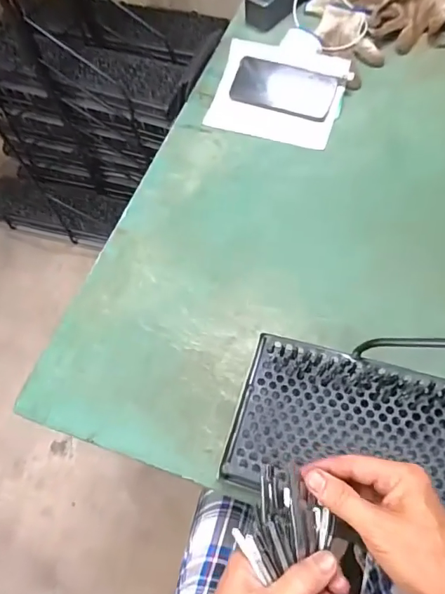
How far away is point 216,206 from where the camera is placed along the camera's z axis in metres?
0.635

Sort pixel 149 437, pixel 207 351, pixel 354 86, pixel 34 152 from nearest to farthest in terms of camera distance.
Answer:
pixel 149 437 < pixel 207 351 < pixel 354 86 < pixel 34 152

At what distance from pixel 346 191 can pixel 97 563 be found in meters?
0.923

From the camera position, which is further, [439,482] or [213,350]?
[213,350]

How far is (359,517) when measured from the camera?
0.302m

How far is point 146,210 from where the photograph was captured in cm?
62.7

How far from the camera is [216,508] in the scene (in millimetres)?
529

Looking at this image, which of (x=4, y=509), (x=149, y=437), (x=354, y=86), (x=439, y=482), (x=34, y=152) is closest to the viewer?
(x=439, y=482)

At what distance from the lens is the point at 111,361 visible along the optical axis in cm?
51.9

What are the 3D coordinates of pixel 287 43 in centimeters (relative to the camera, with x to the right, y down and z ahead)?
(10.9, -42.7, 74.7)

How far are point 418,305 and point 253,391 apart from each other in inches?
9.53

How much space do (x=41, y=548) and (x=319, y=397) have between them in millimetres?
870

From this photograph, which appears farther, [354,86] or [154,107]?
[154,107]

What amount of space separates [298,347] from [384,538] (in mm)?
192

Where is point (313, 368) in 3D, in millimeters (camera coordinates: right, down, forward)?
(90, 71, 438)

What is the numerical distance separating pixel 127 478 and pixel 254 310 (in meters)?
0.686

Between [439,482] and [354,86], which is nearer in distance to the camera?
[439,482]

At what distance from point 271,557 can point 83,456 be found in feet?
2.794

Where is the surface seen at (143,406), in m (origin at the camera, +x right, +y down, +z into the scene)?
(-0.088, 0.123, 0.494)

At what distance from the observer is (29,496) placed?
3.395 feet

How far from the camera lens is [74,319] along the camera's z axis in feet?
1.788

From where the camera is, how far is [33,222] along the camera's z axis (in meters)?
1.352

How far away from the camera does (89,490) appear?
1.025 metres
